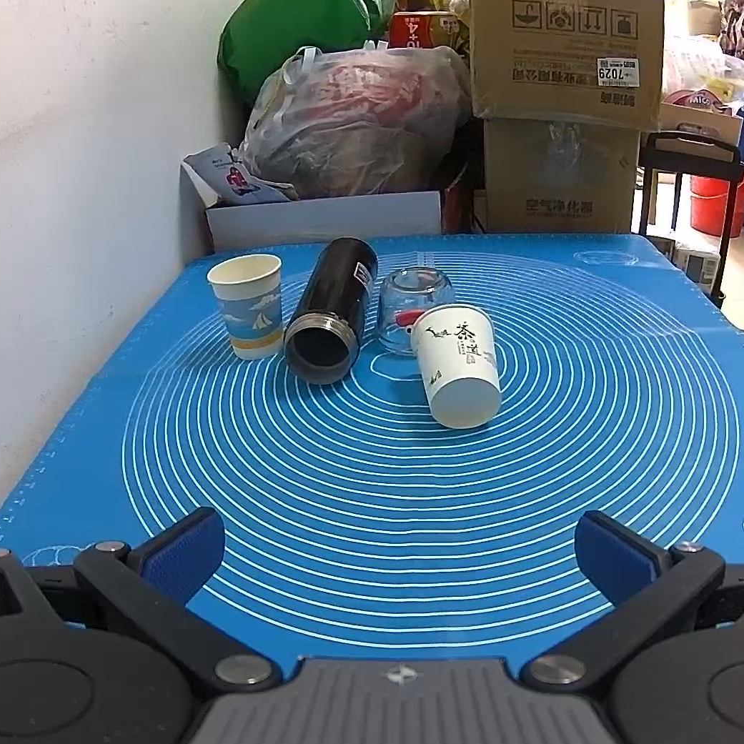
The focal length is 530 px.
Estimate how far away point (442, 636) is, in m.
0.258
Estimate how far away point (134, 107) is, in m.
0.576
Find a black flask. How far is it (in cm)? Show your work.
Pixel: (332, 308)
Edge pixels: (301, 296), (364, 325)
Apparent size = sqrt((364 - 301)^2 + (325 - 296)^2) = 69 px
Actual size ≈ 6.2 cm
Distance from the camera = focal length * actual size / apparent size = 530 * 6.2 / 69 = 47.6 cm
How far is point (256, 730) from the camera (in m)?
0.048
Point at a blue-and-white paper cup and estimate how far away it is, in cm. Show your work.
Pixel: (246, 306)
Edge pixels: (218, 308), (281, 306)
Apparent size = sqrt((281 - 218)^2 + (308 - 306)^2) = 63 px
Actual size ≈ 6.0 cm
Distance from the camera = focal length * actual size / apparent size = 530 * 6.0 / 63 = 50.5 cm
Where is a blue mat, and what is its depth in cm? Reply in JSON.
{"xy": [401, 492], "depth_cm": 35.1}
